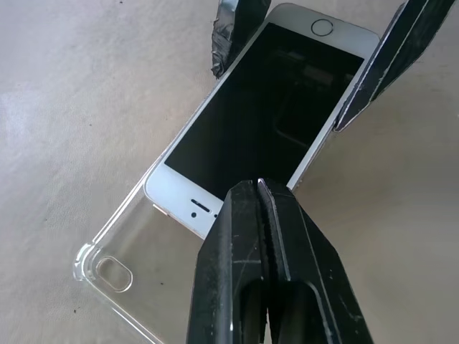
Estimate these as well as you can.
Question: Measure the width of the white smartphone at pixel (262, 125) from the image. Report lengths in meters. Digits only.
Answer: 0.057

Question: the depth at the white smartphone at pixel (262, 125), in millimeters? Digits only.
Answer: 126

